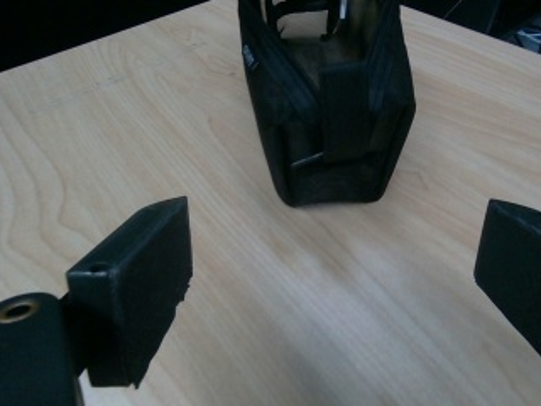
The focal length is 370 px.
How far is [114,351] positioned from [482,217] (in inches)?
7.24

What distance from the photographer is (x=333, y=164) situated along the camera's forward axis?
0.172 m

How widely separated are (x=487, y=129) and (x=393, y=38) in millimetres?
113

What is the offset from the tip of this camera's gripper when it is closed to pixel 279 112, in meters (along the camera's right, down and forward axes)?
(-0.013, -0.045, 0.045)

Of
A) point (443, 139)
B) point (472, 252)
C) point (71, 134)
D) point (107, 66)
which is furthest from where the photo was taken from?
point (107, 66)

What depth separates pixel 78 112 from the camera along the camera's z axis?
0.276 metres

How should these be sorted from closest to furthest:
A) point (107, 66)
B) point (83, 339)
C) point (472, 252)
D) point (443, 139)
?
point (83, 339) → point (472, 252) → point (443, 139) → point (107, 66)

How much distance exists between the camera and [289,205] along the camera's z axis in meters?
0.198

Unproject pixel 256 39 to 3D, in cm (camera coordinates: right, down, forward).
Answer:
(-0.6, -7.5, 16.8)

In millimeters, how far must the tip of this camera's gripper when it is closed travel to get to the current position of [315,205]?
89

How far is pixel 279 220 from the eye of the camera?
0.640ft

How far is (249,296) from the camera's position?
6.61 inches

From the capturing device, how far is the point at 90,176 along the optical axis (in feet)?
0.754

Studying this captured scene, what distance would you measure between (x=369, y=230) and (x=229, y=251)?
7.2 cm

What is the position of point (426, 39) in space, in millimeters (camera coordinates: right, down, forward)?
(139, -145, 315)

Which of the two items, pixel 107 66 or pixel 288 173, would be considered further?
pixel 107 66

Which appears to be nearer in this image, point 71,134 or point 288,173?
point 288,173

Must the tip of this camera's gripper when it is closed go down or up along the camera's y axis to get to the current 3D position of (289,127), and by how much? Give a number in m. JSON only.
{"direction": "up", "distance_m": 0.039}

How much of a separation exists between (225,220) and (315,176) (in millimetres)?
54

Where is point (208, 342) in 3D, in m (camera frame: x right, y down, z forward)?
(-0.025, 0.058, 0.156)

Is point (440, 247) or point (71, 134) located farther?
point (71, 134)

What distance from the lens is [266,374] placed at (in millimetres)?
145

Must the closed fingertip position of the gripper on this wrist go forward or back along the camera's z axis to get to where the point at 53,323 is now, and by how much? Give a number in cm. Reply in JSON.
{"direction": "back", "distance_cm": 5.3}

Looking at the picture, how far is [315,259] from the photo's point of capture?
177mm

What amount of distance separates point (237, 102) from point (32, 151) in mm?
138

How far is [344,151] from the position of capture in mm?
157
